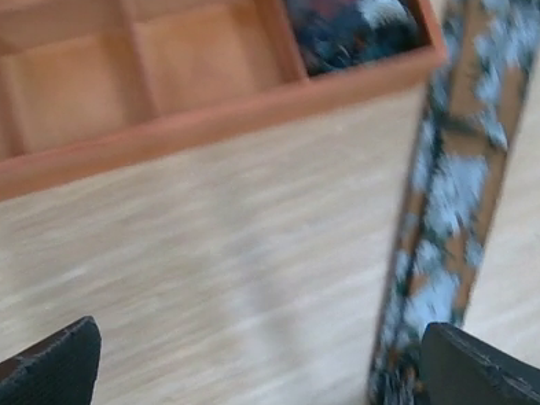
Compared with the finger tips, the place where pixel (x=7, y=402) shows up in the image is lower.
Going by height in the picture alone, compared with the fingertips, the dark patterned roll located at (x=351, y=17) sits higher.
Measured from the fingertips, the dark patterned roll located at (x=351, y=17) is 8 in away.
